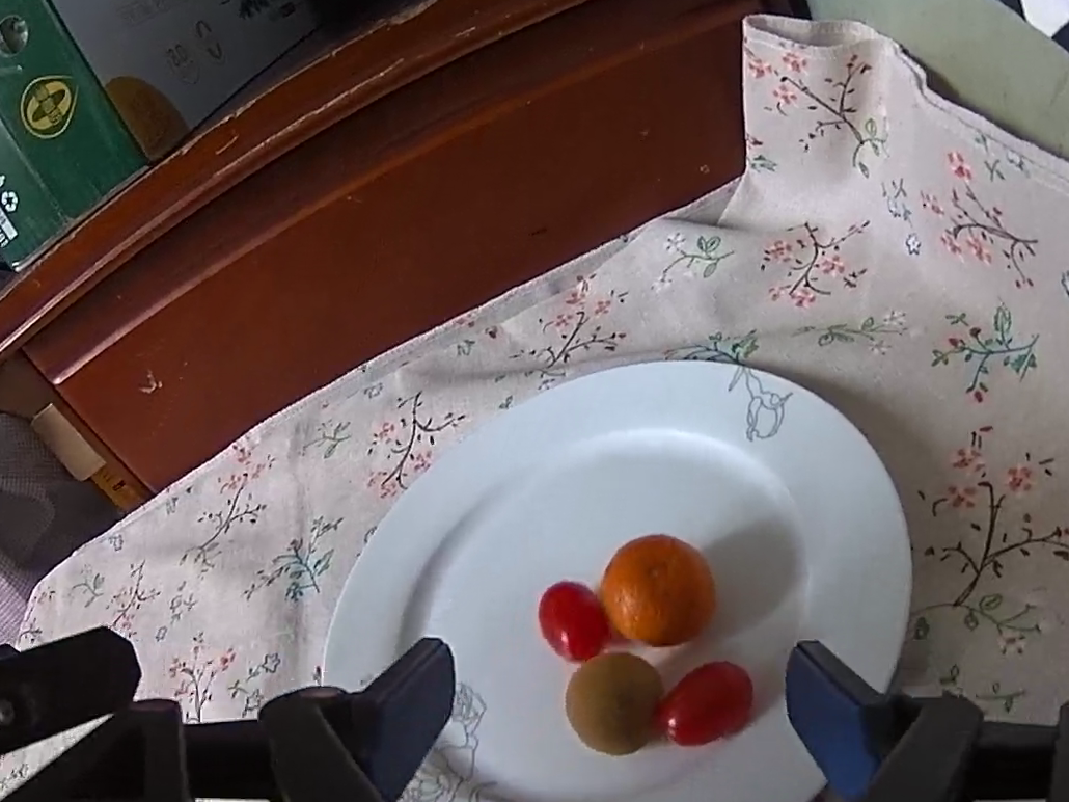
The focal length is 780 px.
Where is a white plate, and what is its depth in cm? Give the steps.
Location: (846, 482)
Edges: (480, 790), (825, 402)
Size in pixels = √((825 − 480)² + (790 − 402)²) = 519 px
Actual size ≈ 17.0 cm
Distance = focal length × actual size ÷ size in pixels = 780 × 17.0 ÷ 519 = 25.5 cm
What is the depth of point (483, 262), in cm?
37.8
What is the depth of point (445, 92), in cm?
31.0
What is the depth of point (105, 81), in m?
0.256
